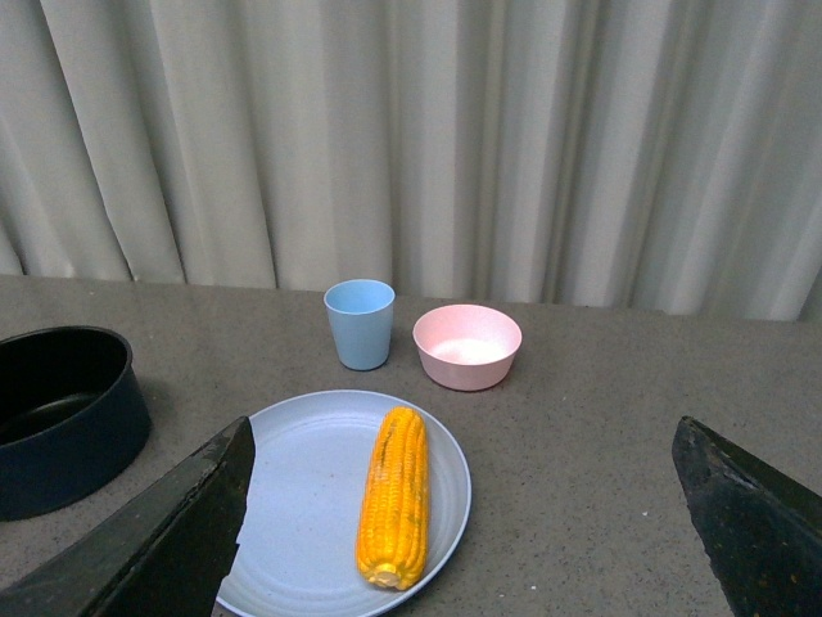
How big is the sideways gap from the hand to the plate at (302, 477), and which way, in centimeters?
left by 10.2
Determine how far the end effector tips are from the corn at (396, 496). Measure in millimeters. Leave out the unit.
289
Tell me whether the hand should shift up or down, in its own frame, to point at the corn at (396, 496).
down
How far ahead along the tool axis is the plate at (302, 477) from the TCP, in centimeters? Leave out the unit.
23.2
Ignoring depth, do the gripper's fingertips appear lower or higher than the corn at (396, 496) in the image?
higher
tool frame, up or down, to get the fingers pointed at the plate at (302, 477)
down
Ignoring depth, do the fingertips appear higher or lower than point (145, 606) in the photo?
higher
